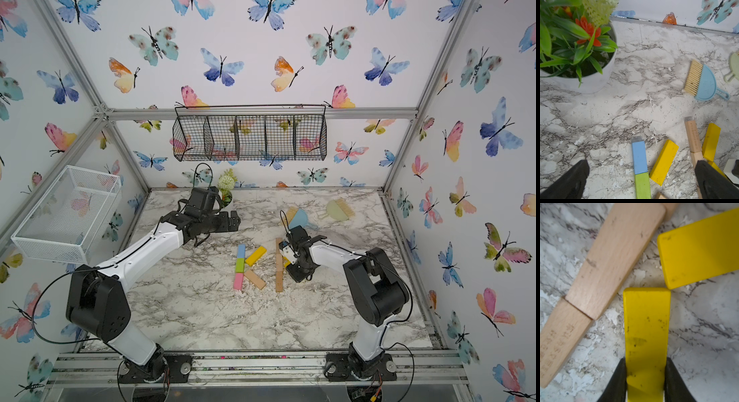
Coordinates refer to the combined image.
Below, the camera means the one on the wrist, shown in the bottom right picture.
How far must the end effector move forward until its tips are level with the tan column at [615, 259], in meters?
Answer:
0.007 meters
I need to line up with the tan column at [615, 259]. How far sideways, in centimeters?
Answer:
1.7 centimeters to the left
